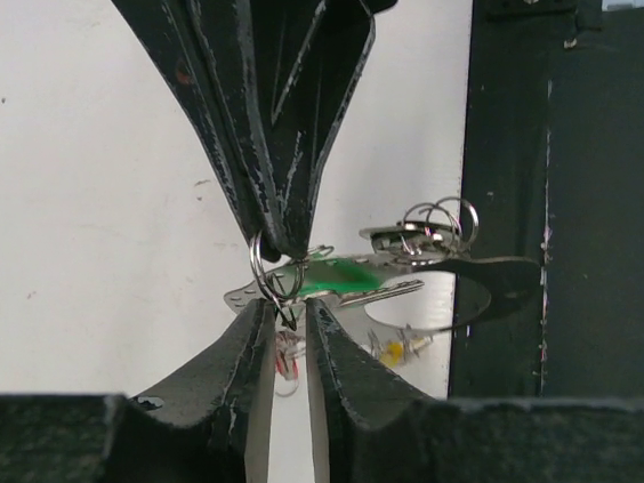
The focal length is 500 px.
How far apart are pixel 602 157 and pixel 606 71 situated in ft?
0.236

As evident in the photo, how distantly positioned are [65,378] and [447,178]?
388mm

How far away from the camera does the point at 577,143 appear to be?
390 mm

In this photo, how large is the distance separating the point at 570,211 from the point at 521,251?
0.047 m

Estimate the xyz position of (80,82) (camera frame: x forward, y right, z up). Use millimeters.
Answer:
(536, -269, 176)

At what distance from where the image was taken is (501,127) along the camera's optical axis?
0.408m

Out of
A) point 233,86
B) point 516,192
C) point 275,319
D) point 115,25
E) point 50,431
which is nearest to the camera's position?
point 50,431

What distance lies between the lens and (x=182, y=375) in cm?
8.8

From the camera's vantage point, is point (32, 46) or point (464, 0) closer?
point (464, 0)

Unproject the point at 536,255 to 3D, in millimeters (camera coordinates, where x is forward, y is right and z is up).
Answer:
(377, 159, -10)

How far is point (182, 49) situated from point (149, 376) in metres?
0.371

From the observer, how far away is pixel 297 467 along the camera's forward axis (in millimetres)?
378

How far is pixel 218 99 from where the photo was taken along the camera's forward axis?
12.3 centimetres

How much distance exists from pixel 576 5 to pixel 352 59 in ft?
1.162

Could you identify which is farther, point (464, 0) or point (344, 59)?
point (464, 0)

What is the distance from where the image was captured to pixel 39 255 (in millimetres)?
492

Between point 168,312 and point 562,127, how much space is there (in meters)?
0.362

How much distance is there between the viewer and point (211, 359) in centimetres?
9.5

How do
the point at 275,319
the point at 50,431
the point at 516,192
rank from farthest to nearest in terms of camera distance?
the point at 516,192
the point at 275,319
the point at 50,431

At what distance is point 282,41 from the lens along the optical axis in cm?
13.9

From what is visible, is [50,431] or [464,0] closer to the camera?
[50,431]

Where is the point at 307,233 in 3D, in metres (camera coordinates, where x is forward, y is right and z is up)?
(0.149, -0.005, 0.002)

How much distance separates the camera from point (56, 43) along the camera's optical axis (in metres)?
0.561
